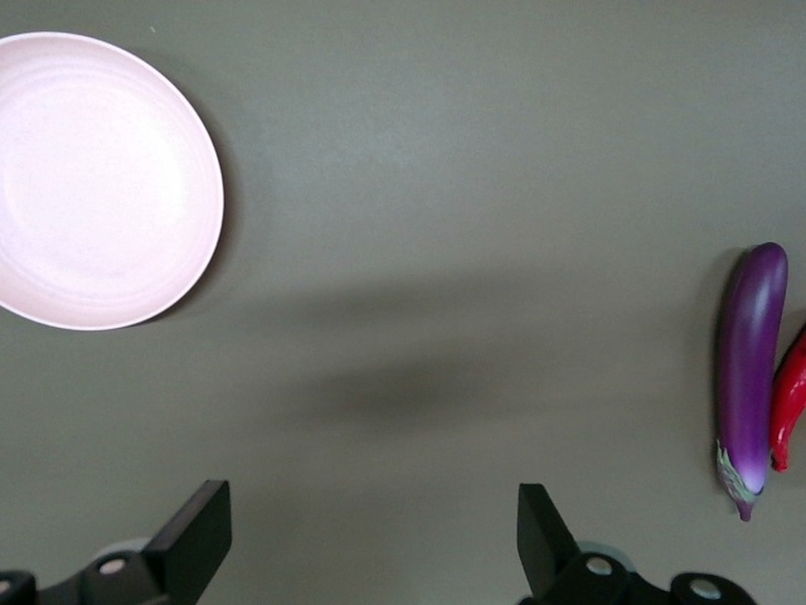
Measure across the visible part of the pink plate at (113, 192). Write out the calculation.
True span: about 19.2 cm
Opposite edges: (111, 46), (111, 328)
Apparent span = 328 - 46 = 282 px
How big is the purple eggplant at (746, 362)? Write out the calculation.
True span: about 22.4 cm
Opposite edges: (734, 500), (758, 246)
Apparent span = sqrt((758 - 734)^2 + (500 - 246)^2) = 255 px
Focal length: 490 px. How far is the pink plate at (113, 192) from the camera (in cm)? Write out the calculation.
Depth = focal length * true span / apparent span = 490 * 19.2 / 282 = 33.4 cm
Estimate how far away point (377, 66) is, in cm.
35.4
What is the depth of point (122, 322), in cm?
35.7
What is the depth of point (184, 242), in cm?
35.5
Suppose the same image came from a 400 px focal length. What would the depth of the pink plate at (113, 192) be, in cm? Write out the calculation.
Depth = focal length * true span / apparent span = 400 * 19.2 / 282 = 27.2 cm
